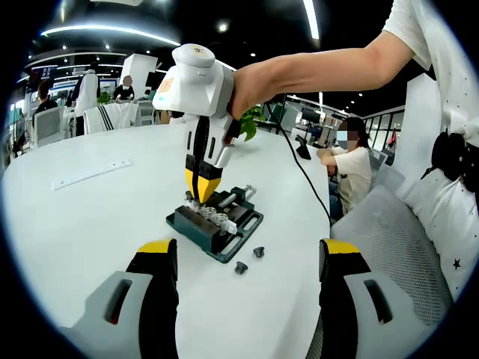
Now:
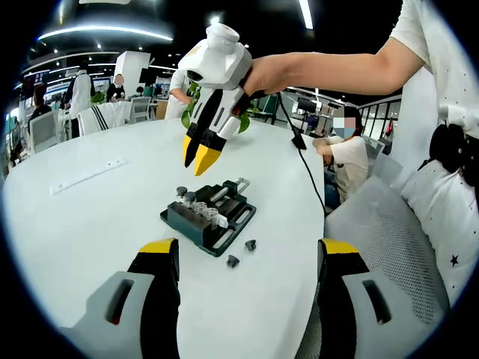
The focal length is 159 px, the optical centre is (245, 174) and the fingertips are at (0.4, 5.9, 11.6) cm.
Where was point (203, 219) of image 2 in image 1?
[211, 224]
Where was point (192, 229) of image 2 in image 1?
[200, 235]
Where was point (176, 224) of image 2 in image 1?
[182, 229]
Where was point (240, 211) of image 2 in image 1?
[248, 218]
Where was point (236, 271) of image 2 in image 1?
[244, 276]
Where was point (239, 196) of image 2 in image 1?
[247, 203]
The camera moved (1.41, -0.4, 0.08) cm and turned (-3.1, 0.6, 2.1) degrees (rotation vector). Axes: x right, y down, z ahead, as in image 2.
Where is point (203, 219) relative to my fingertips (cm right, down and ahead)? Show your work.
In image 1: (211, 224)
Lens distortion: small
Corrected for the turn = (211, 224) rotated by (3.1, -0.6, -2.1) degrees = (211, 216)
Parallax in x = 211 - 203 = 8 px, too small to triangulate
Depth ≈ 22.4 cm
Right of the camera ≈ -6.2 cm
Down from the camera ≈ 6.7 cm
From the fingertips = (right, down, depth) - fingertips = (-6.2, 6.7, 22.4) - (0.4, 5.9, 11.6) = (-6.6, 0.8, 10.8) cm
Between the fingers? no
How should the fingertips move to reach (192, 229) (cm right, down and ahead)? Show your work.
In image 1: (200, 235)
Lens distortion: small
Corrected for the turn = (200, 235) rotated by (3.1, -0.6, -2.1) degrees = (201, 227)
Parallax in x = 201 - 192 = 9 px, too small to triangulate
Depth ≈ 21.7 cm
Right of the camera ≈ -7.8 cm
Down from the camera ≈ 8.2 cm
From the fingertips = (right, down, depth) - fingertips = (-7.8, 8.2, 21.7) - (0.4, 5.9, 11.6) = (-8.2, 2.3, 10.1) cm
Between the fingers? no
